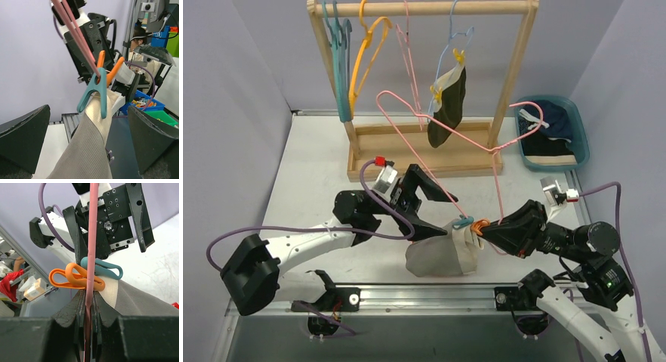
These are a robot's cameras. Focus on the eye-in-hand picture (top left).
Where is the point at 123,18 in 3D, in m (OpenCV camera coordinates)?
(0.158, -0.327, 0.666)

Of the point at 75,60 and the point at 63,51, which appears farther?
the point at 63,51

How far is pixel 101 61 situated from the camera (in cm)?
20.0

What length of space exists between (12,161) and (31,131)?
0.088 feet

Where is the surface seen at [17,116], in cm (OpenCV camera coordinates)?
(-35.4, 13.5, 72.4)

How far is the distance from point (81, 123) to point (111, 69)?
5.28 inches

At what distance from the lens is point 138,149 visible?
0.365 feet

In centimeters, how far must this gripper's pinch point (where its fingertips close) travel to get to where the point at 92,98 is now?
2.4

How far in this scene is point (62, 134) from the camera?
0.663 meters

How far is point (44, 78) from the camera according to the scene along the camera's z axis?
69.1 cm

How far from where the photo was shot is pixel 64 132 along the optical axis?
0.677 metres

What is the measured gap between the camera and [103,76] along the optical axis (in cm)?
16.9

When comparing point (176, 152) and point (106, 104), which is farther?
point (106, 104)

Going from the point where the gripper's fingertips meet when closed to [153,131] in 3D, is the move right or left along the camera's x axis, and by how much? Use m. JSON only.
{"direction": "right", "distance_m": 0.037}

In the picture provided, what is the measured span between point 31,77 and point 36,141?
0.606m

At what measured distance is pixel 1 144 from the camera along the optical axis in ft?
0.242

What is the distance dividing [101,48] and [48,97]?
554 millimetres

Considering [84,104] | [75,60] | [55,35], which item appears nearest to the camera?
[84,104]

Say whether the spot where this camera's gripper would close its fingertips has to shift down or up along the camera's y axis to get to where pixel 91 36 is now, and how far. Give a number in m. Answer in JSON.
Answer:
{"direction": "up", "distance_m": 0.106}

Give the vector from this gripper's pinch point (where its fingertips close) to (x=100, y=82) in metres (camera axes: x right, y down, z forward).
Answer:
(0.013, -0.027, 0.018)

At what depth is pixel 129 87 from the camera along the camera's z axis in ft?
1.903

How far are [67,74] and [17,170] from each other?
64.3 cm

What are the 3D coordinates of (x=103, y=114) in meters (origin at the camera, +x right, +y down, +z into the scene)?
(0.014, 0.025, 0.152)

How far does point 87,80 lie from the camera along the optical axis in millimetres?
273

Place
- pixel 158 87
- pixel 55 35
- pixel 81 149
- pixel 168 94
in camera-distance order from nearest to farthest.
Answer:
1. pixel 81 149
2. pixel 55 35
3. pixel 158 87
4. pixel 168 94

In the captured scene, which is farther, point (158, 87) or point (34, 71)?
point (158, 87)

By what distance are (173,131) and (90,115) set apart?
0.092 m
